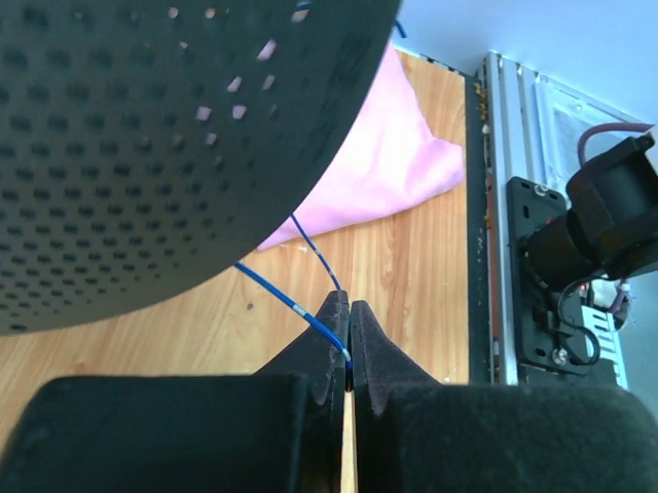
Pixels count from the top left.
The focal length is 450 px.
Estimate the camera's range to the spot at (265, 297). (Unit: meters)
Approx. 0.318 m.
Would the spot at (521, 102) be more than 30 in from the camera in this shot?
No.
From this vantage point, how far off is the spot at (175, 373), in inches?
Approx. 10.9 in.
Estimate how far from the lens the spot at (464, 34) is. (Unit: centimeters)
Approx. 56.0 cm.
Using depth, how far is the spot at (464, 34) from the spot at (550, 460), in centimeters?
Approx. 62.4 cm.
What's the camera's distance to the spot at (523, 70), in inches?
Approx. 22.8 in.
